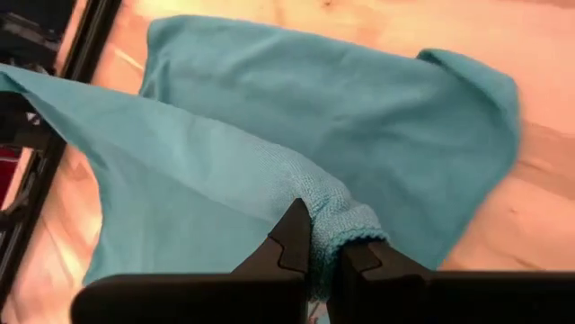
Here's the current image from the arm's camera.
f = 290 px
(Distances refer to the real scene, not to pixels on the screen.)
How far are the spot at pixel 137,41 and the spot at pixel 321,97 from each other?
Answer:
34cm
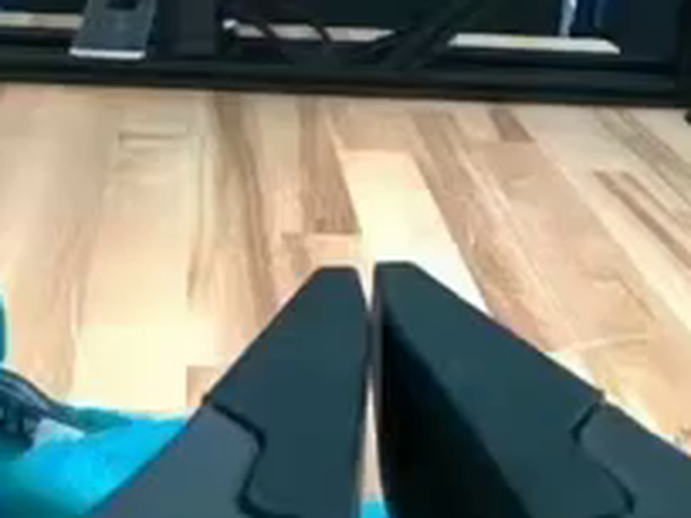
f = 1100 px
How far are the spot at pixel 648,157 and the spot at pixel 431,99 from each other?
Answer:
16cm
